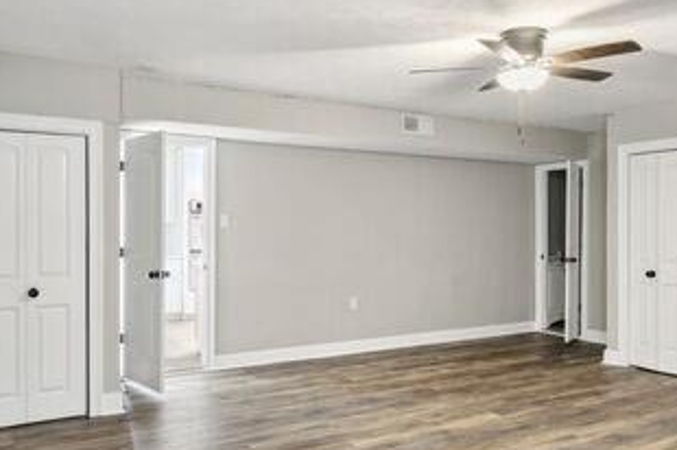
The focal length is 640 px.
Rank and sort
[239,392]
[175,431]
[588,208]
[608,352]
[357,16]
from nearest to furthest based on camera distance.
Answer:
1. [357,16]
2. [175,431]
3. [239,392]
4. [608,352]
5. [588,208]

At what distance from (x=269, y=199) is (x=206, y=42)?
247cm

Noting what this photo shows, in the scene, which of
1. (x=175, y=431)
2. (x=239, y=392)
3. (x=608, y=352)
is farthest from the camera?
(x=608, y=352)

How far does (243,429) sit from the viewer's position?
4.14 metres

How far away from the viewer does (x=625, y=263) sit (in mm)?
6059

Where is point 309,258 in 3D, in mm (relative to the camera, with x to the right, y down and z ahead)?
(-301, 353, 6502)

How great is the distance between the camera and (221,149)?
238 inches

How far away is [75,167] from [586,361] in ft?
16.1

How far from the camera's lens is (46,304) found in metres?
4.34

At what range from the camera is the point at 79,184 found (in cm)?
444

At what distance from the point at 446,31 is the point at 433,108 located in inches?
88.9

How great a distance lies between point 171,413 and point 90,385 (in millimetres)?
592

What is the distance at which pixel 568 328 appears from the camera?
7261 millimetres

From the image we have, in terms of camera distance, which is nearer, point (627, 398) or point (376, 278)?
point (627, 398)

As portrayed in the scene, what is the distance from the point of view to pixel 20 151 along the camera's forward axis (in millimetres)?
4254

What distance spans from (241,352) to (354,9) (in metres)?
3.70

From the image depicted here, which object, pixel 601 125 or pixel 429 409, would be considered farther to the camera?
pixel 601 125

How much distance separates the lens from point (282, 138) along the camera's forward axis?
233 inches

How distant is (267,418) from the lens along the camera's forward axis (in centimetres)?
438

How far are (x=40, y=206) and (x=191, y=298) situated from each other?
533cm

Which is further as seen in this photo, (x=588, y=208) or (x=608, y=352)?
(x=588, y=208)

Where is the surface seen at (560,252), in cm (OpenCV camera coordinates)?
(282, 36, 812)

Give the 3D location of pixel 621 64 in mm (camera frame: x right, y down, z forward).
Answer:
(1957, -1104, 4462)
